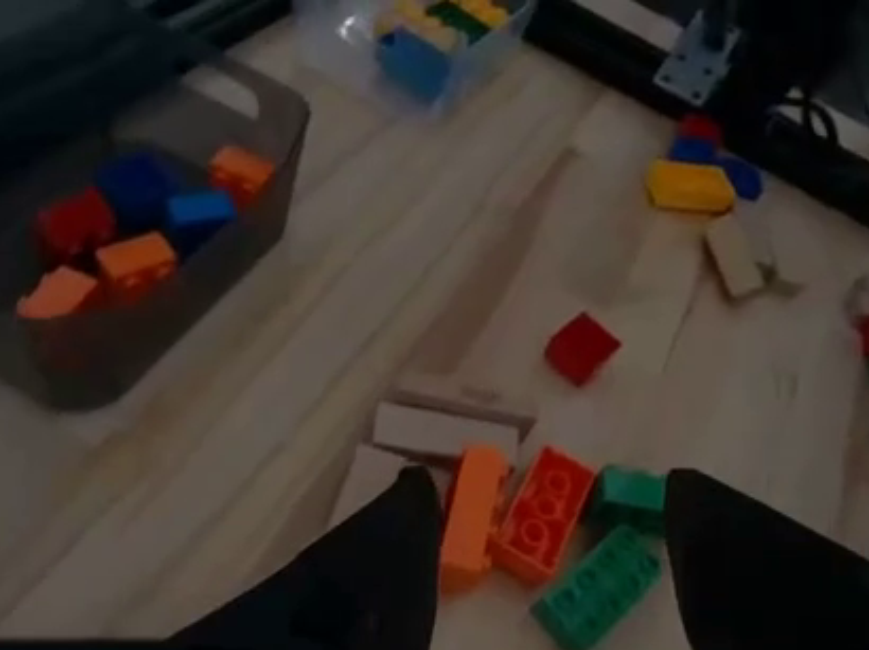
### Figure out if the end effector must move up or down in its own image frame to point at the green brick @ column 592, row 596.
down

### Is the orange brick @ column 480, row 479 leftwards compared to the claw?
Yes

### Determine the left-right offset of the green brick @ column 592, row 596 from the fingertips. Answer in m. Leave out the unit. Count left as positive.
-0.035

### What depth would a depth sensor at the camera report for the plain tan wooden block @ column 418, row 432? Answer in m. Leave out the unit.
0.350

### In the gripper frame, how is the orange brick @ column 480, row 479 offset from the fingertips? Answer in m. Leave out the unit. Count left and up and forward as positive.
(0.019, -0.098, 0.197)

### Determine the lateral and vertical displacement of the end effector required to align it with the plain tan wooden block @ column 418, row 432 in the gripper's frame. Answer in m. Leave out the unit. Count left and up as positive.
(0.051, -0.086)

